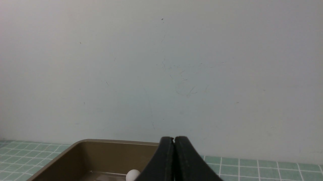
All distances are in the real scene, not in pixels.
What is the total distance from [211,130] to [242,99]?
0.128m

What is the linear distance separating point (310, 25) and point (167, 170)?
1.768 feet

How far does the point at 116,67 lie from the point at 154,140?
0.257 m

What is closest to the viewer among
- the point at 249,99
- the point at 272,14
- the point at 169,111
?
the point at 272,14

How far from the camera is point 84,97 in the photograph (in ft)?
2.435

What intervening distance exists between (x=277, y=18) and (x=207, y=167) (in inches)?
20.21

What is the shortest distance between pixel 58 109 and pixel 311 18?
781 mm

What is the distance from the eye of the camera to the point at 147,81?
0.652m

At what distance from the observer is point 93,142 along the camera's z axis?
2.124ft

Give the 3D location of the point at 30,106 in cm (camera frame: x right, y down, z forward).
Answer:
(-49.2, 4.5, 83.5)

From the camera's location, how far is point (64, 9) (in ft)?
2.120

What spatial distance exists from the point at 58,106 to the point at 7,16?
0.323 metres

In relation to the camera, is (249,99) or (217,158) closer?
(249,99)

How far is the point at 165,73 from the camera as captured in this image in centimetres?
62.6

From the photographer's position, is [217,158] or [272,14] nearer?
[272,14]

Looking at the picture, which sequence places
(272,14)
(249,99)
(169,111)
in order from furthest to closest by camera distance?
(169,111) → (249,99) → (272,14)

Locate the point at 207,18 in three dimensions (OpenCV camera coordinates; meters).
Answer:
(0.096, -0.181, 0.542)

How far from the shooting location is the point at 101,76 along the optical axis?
0.694 metres

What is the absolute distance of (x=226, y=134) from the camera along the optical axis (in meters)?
0.642

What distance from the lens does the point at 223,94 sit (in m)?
0.599

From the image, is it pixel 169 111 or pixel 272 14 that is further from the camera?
pixel 169 111

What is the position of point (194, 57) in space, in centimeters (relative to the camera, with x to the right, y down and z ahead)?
(7.3, -9.5, 58.5)

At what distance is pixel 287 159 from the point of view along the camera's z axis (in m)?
0.616
